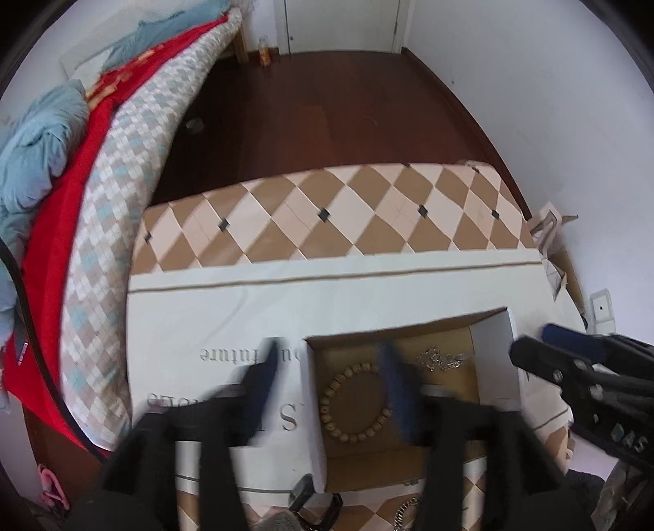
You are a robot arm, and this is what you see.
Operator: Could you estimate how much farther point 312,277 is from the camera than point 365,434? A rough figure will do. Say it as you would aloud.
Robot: Two inches
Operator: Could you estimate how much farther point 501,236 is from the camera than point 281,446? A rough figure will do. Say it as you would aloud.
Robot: Three inches
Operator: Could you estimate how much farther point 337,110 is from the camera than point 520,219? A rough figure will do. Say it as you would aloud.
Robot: Twenty-eight inches
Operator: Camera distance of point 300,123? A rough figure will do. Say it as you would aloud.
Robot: Thirty-eight inches
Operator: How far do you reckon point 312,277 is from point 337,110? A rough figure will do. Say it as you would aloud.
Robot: Forty-three inches
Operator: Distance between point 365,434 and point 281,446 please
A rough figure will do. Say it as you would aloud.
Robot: Three inches
